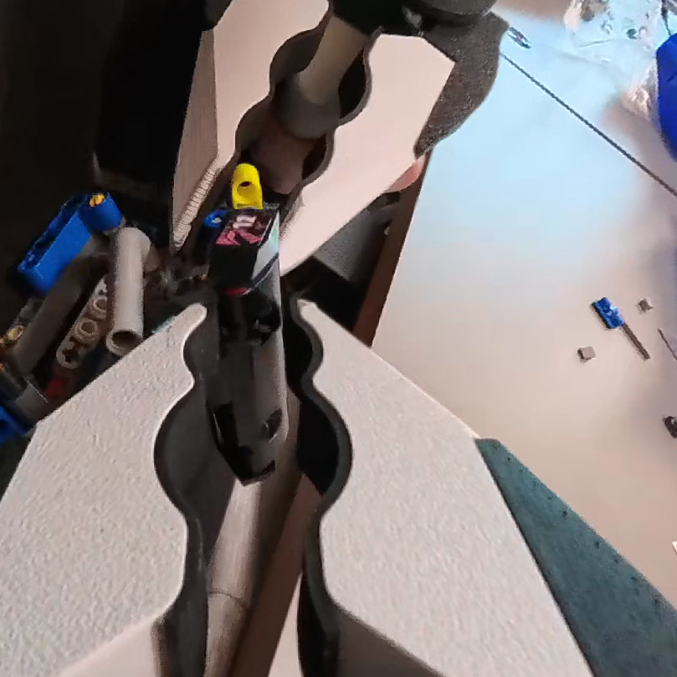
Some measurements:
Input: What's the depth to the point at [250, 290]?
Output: 13.1 cm
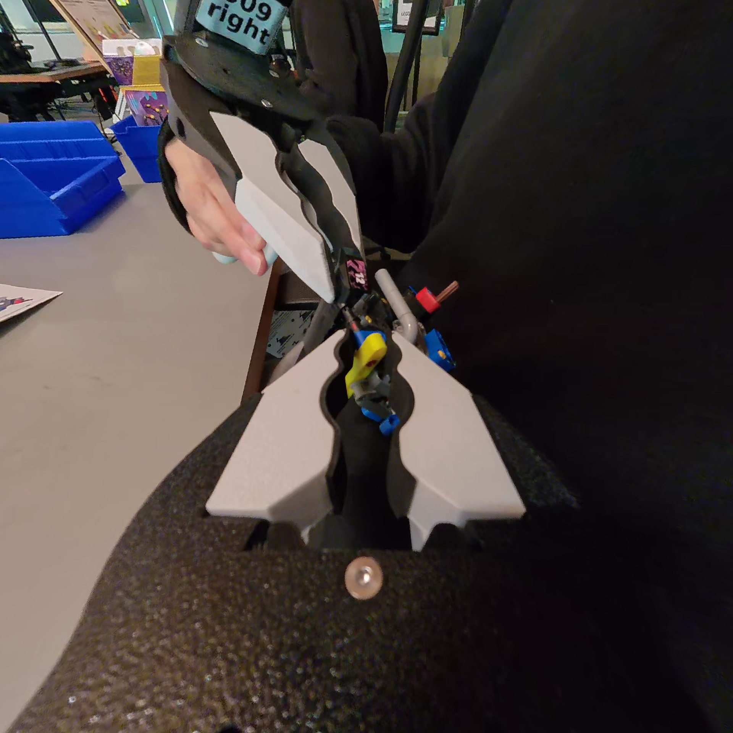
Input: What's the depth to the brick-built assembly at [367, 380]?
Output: 14.7 cm
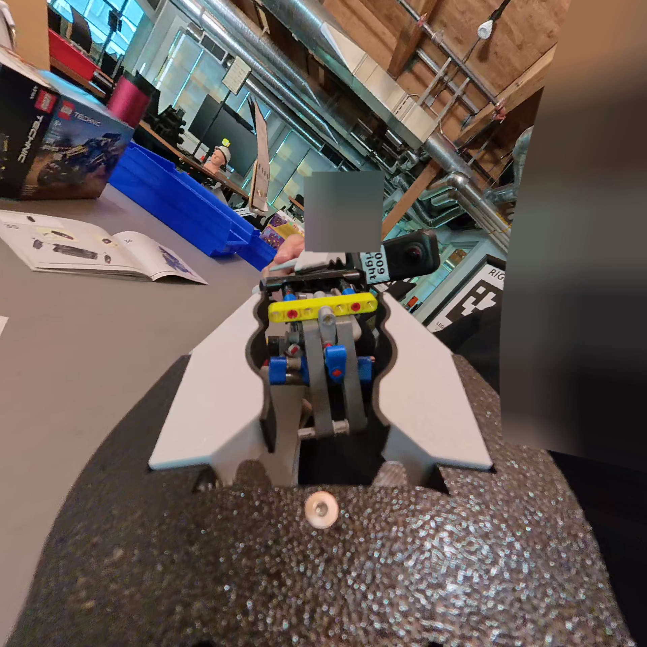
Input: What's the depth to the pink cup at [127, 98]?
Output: 59.9 cm
